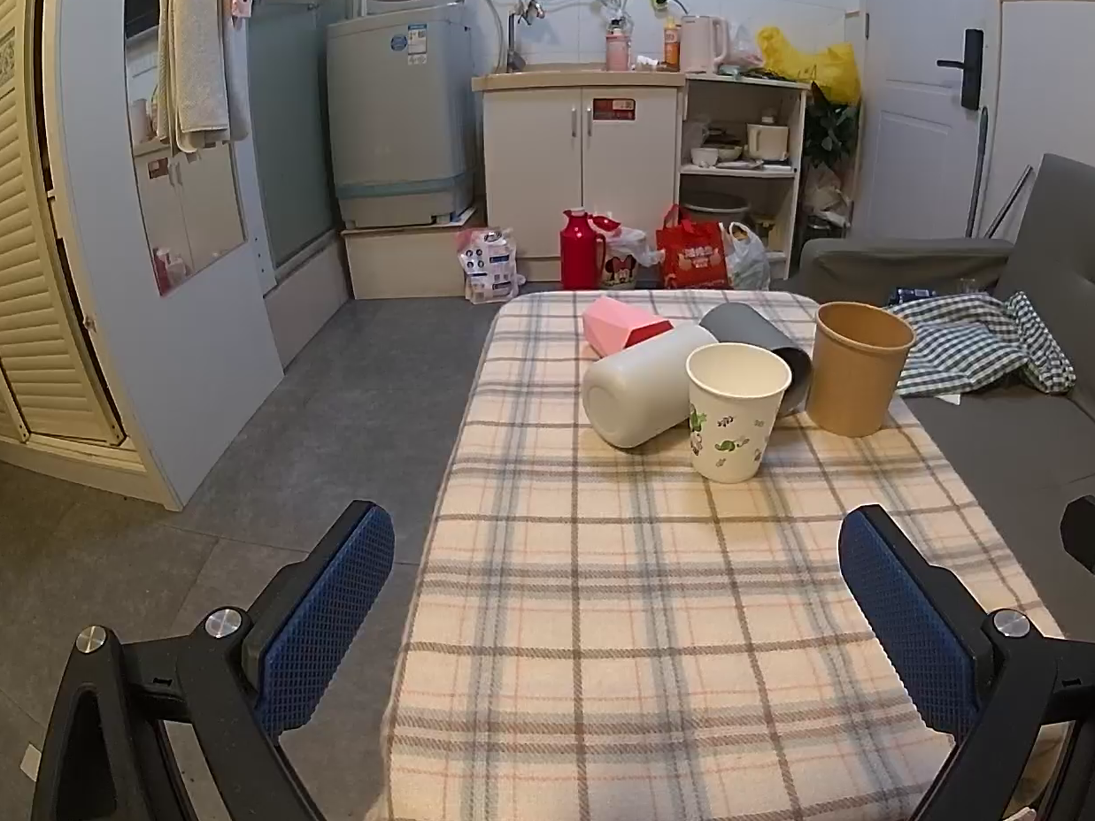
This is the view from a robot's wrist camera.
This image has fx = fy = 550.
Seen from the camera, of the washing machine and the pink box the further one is the washing machine.
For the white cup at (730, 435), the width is 5.7 cm.
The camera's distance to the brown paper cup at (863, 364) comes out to 38.4 cm.
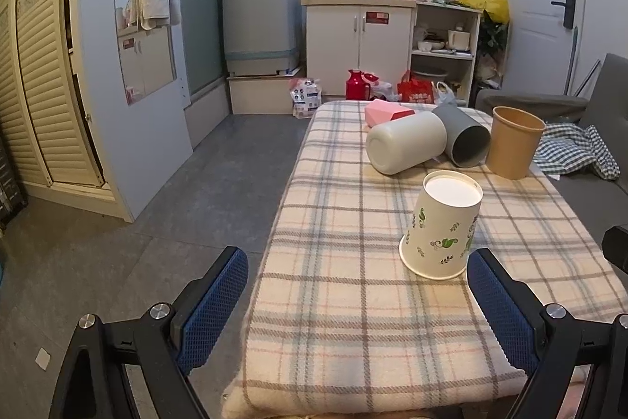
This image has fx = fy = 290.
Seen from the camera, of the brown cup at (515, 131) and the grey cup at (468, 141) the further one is the grey cup.
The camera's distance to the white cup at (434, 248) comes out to 23.6 cm.
